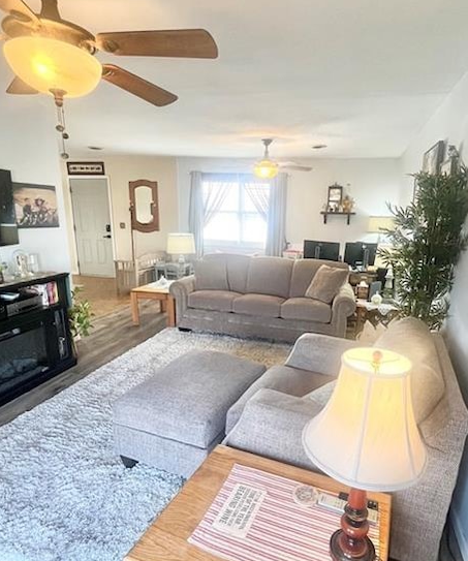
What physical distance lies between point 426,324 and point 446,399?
0.78 m

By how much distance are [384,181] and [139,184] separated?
15.0 ft

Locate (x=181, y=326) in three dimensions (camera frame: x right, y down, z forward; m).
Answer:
(-0.61, 0.54, 4.13)

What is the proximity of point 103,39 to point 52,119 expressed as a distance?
7.87 feet

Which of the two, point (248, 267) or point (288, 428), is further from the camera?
point (248, 267)

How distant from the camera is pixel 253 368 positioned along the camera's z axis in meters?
2.26

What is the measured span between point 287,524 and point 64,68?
1742 mm

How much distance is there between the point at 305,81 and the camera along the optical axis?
7.14ft

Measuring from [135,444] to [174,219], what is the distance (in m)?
5.28

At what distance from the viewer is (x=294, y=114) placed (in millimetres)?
2979

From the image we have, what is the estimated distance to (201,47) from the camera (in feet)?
4.14

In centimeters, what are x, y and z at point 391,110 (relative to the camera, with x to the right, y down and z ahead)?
(143, -154, 273)

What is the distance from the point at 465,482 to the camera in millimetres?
1523

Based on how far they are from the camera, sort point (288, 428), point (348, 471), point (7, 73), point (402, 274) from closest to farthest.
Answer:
1. point (348, 471)
2. point (288, 428)
3. point (402, 274)
4. point (7, 73)

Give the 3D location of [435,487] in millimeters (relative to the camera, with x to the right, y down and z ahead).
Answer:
(736, 742, 1190)

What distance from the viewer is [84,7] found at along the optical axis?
150 cm

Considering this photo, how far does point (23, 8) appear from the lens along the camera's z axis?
116 centimetres

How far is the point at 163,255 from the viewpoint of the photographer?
6.50 metres

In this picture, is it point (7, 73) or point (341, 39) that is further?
point (7, 73)

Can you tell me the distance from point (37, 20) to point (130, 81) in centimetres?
49

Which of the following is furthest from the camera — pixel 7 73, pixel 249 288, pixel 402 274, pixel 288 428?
pixel 249 288

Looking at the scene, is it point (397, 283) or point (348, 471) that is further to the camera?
point (397, 283)

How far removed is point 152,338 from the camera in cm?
395
